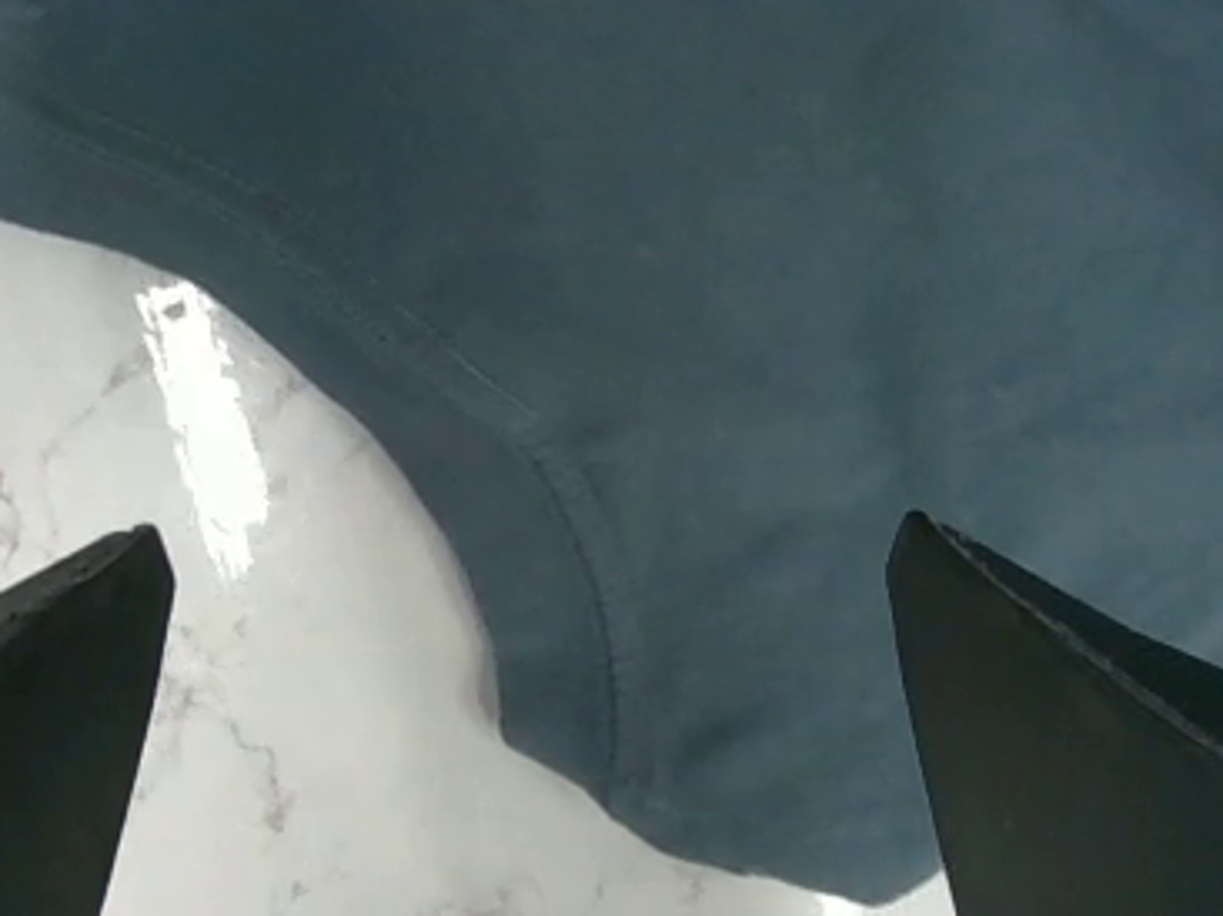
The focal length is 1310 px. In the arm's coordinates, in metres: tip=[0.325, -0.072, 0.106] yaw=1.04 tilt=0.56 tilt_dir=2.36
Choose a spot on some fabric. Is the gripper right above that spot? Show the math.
Fabric: pixel (860, 58)
Where the gripper would land: (453, 351)
Gap right in the picture ≈ 0.066 m
Gap up in the picture ≈ 0.048 m
Picture right, in the arm's axes = (cos(yaw), sin(yaw)) = (cos(1.04), sin(1.04)) = (0.506, 0.862)
Picture up, in the arm's axes = (-sin(yaw), cos(yaw)) = (-0.862, 0.506)
Move = gap right * picture right + gap up * picture up = 0.066 * (0.506, 0.862) + 0.048 * (-0.862, 0.506) = (-0.008, 0.081) m
New position = tip + move = (0.325, -0.072) + (-0.008, 0.081) = (0.317, 0.009) m
Length of the move = sqrt((-0.008)^2 + 0.081^2) = 0.081 m
Lined up (within 0.02 m)? 0.081 >= 0.02, so no
